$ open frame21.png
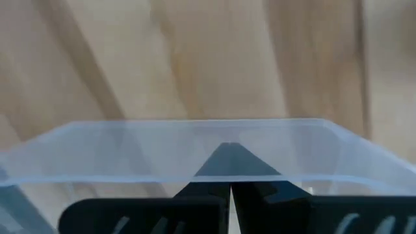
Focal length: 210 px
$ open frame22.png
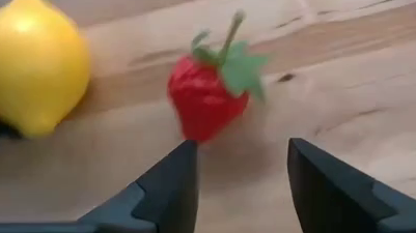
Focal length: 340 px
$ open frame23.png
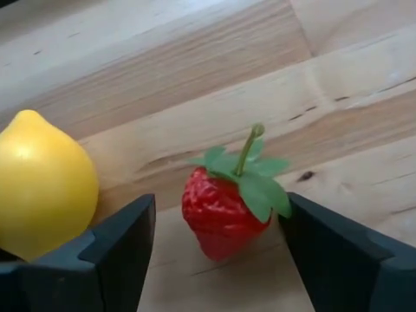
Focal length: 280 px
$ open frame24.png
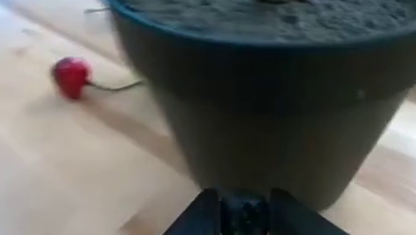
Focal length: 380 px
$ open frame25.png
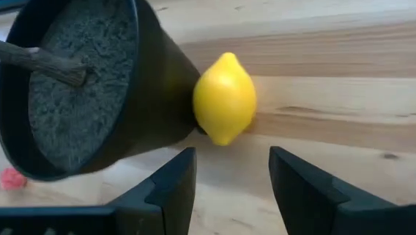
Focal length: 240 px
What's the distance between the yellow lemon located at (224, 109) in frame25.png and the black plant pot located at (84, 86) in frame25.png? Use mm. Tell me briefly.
approx 85 millimeters
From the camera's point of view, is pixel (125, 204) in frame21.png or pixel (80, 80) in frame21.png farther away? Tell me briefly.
It would be pixel (80, 80) in frame21.png.
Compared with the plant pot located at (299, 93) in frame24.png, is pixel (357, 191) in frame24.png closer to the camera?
No
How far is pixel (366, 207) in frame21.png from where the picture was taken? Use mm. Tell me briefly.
It's 35 millimeters away.
